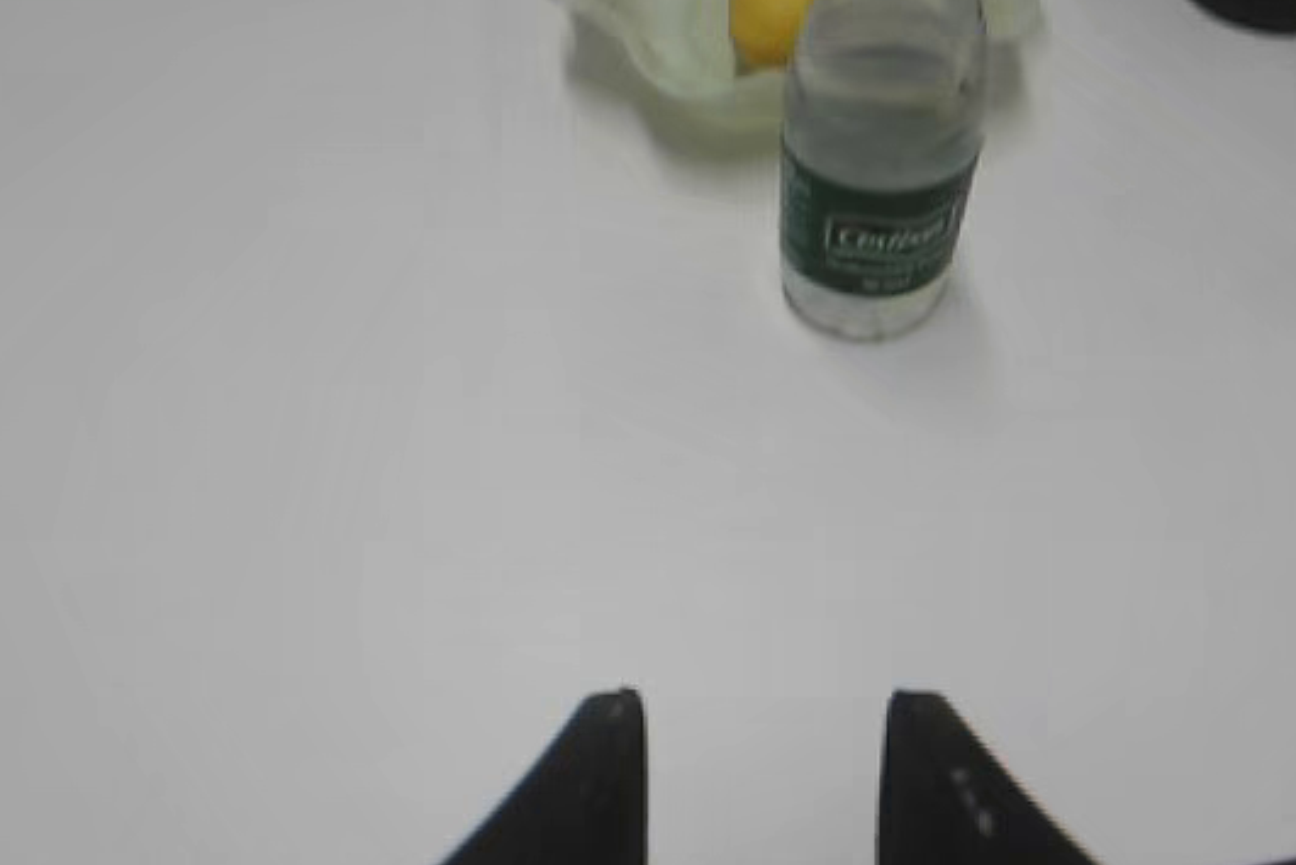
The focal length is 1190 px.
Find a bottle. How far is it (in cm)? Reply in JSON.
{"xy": [885, 86], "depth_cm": 34.2}
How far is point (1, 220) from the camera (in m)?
0.458
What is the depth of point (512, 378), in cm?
42.1
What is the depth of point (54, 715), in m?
0.352
